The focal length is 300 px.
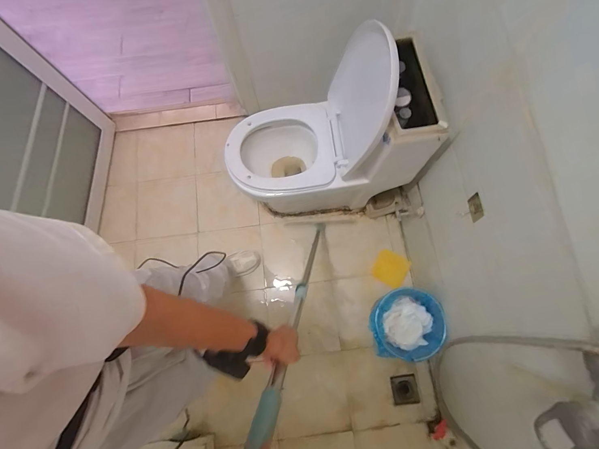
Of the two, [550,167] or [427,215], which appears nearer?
[550,167]

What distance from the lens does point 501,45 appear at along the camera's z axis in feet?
3.230

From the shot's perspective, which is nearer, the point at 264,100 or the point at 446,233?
the point at 446,233

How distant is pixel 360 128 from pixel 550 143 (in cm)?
65.7

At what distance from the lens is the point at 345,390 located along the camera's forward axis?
1.169m

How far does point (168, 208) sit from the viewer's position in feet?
4.671

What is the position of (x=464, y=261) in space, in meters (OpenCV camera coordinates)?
(0.673, 0.153, 1.212)

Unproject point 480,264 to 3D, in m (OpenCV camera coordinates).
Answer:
(0.713, 0.155, 1.166)

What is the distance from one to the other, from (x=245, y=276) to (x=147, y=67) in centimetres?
136.4

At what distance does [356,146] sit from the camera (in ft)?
3.586

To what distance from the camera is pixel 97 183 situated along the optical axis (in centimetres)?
140.1

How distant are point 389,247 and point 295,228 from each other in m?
0.432

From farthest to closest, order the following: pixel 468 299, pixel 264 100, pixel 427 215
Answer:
pixel 264 100 → pixel 427 215 → pixel 468 299

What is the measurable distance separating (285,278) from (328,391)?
48.2 cm

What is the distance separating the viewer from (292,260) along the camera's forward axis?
134.6cm

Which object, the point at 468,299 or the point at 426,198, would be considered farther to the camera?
the point at 426,198

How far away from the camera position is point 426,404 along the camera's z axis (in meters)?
1.159

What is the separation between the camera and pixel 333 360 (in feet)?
4.024

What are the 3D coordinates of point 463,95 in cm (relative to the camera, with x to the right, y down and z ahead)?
(61.9, -48.6, 112.0)

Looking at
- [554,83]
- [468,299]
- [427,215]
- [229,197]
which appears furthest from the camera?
[229,197]

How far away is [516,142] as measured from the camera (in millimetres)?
1097

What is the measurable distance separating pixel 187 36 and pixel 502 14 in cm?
154.6

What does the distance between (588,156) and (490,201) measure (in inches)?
12.16
